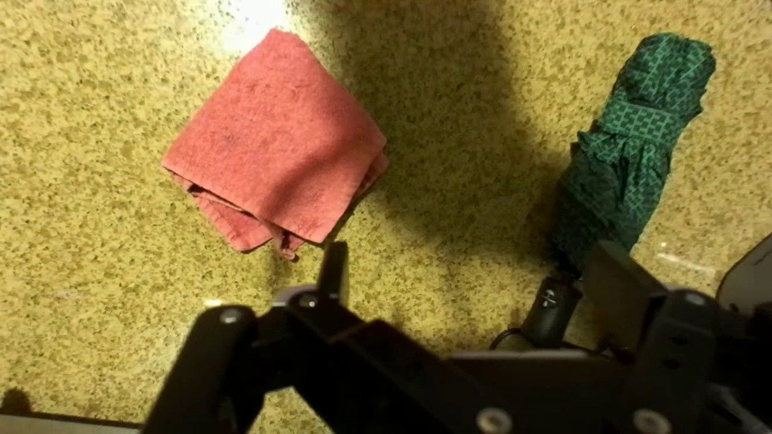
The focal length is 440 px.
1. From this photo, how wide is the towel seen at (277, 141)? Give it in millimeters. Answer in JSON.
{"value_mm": 156}
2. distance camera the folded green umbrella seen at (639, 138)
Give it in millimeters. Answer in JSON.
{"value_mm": 351}
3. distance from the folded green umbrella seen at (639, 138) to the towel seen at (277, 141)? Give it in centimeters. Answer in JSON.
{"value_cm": 29}
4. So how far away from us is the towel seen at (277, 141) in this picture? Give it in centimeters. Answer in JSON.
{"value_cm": 34}
